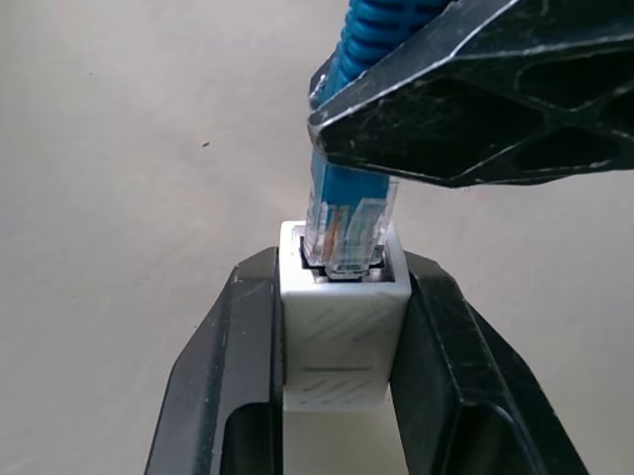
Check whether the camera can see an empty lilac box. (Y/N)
N
what is distance of the white coupler to the camera
Report lengths in cm.
8.1 cm
How much distance lies between the spot at pixel x=136, y=120 and the spot at pixel x=415, y=361, point to point? Report lengths in cm.
8.9 cm
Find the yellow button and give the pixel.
yellow button not found
How much distance separates the camera from the spot at pixel x=64, y=448? Report lengths in cm.
8.9 cm
